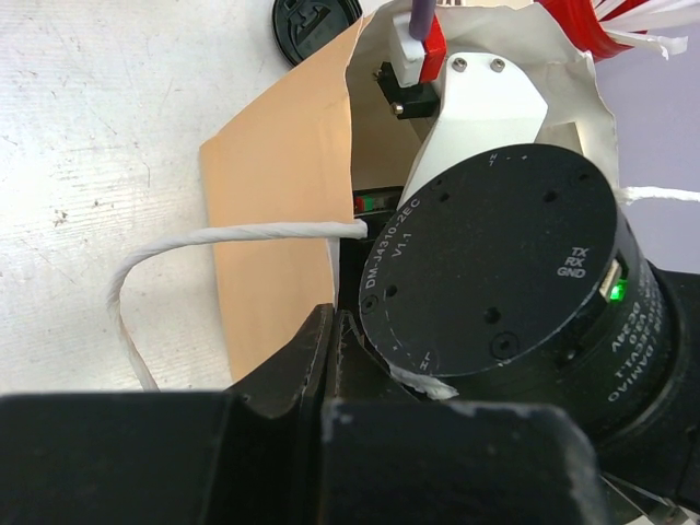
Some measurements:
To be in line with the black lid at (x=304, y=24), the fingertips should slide 40 mm left.
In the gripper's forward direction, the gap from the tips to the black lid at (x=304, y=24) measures 343 mm.
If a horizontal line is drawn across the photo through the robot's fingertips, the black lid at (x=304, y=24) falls above it.
